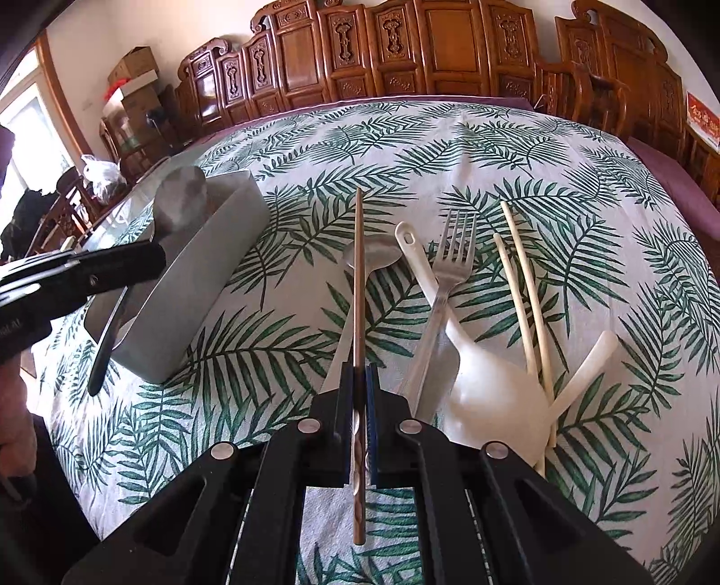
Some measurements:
1. Distance from camera: which is greater, the white ladle near (473, 374) or the leaf-print tablecloth near (495, 149)?
The leaf-print tablecloth
2. the depth at the steel fork near (450, 270)?
0.177m
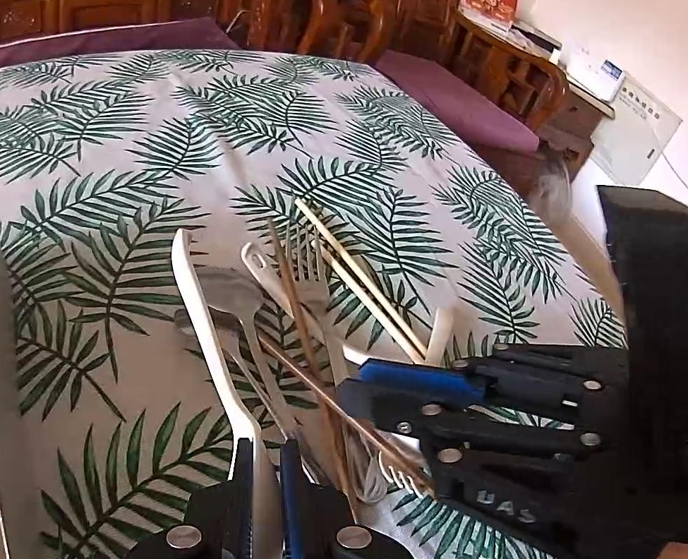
3. Distance from camera: which is greater, pixel (1, 212) or pixel (287, 192)?
Pixel (287, 192)
4. the depth at pixel (226, 546)?
0.070m
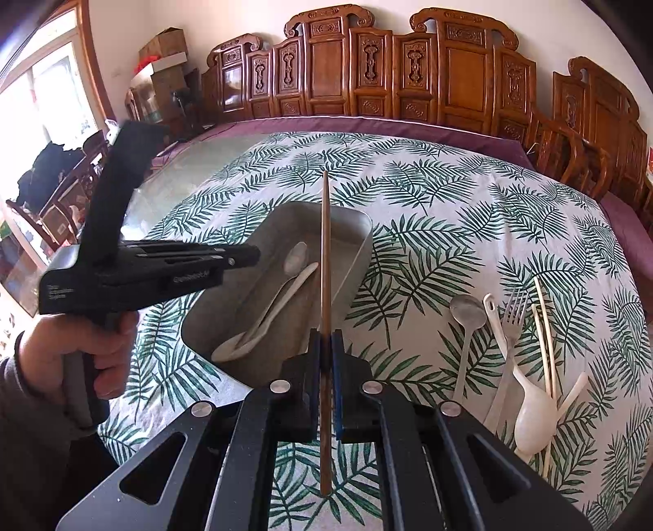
5. Distance from camera: which is greater, the fern-print tablecloth near (428, 253) or the cloth near (449, 195)?
The cloth
6. the depth at pixel (275, 263)?
0.307m
